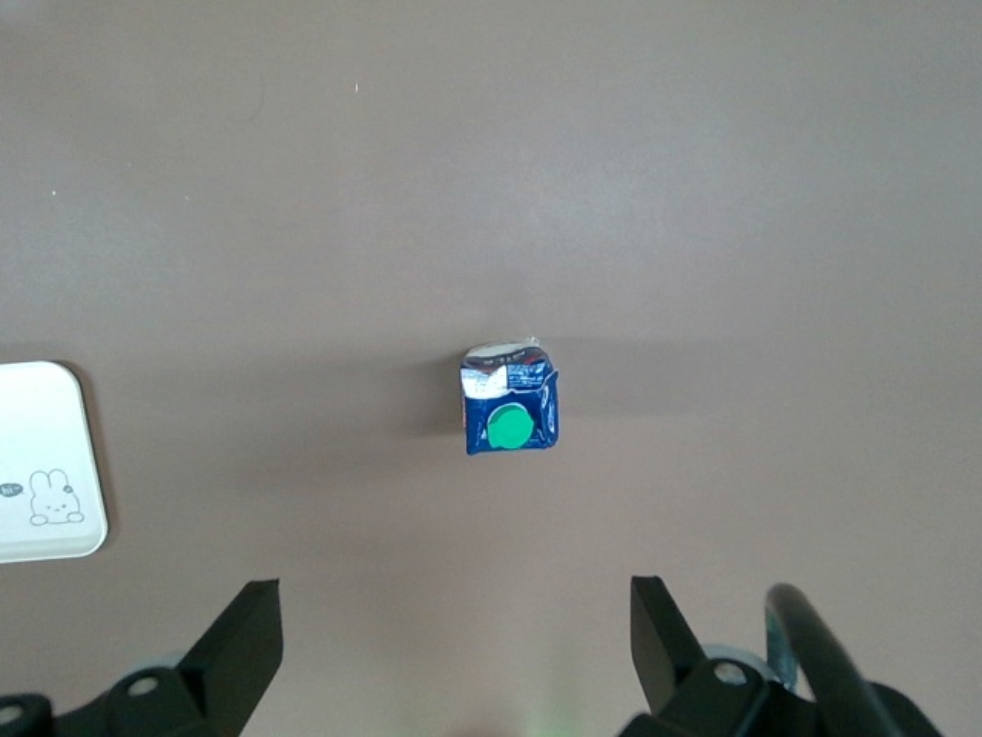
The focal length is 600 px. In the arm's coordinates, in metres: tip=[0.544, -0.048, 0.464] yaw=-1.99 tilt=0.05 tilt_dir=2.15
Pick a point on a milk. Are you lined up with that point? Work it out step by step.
Milk: at (510, 412)
Going straight down, the gripper lands at: (486, 394)
Gap right in the picture ≈ 0.017 m
Gap up in the picture ≈ -0.012 m
Picture right, in the arm's axes = (cos(yaw), sin(yaw)) = (cos(-1.99), sin(-1.99)) = (-0.407, -0.913)
Picture up, in the arm's axes = (-sin(yaw), cos(yaw)) = (0.913, -0.407)
Move = gap right × picture right + gap up × picture up = 0.017 × (-0.407, -0.913) + (-0.012) × (0.913, -0.407) = (-0.018, -0.011) m
New position = tip + move = (0.544, -0.048) + (-0.018, -0.011) = (0.526, -0.059) m
Distance to move = √((-0.018)² + (-0.011)²) = 0.021 m
Lined up (within 0.02 m)? 0.021 ≥ 0.02, so no
